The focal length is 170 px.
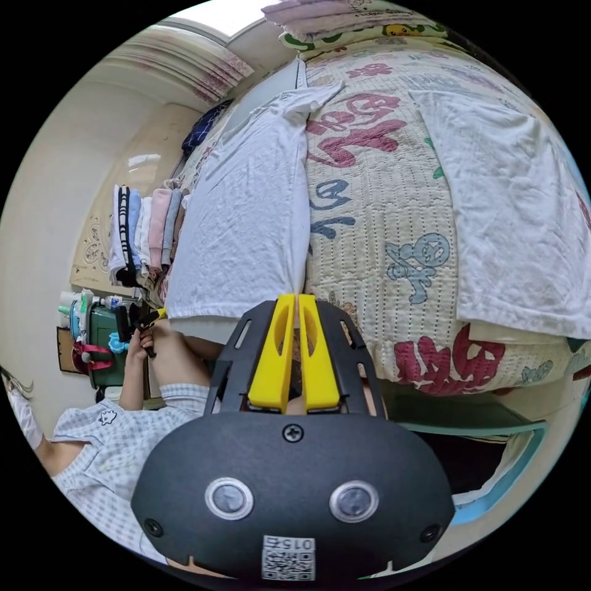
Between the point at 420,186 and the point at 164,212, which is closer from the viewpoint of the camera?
the point at 420,186

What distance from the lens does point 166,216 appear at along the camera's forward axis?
1.990ft

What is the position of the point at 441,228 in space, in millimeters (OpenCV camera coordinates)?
(159, -77, 137)

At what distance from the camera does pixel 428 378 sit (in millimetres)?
152

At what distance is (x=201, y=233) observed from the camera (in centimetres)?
41.9

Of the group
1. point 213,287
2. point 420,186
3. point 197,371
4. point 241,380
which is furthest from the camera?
point 197,371

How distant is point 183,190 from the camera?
0.688 metres

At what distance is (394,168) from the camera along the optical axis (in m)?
0.170

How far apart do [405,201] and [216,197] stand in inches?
17.94

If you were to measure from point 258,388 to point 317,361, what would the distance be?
0.092ft

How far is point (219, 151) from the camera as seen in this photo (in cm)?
52.2

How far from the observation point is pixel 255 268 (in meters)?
0.270

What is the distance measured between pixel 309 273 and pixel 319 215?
0.087m

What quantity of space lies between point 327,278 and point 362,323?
0.069 metres

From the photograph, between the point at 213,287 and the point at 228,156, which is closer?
the point at 213,287

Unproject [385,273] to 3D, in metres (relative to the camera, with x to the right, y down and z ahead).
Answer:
(0.101, -0.030, 0.174)

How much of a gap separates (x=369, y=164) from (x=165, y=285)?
2.510 feet

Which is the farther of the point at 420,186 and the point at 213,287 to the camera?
the point at 213,287

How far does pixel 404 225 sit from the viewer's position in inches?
6.35

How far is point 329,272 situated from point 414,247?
10.3cm

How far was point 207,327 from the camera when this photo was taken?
351mm

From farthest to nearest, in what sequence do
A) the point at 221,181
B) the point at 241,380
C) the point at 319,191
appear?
1. the point at 221,181
2. the point at 319,191
3. the point at 241,380

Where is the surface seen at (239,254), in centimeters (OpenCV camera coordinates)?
(-9.7, -8.4, 30.0)
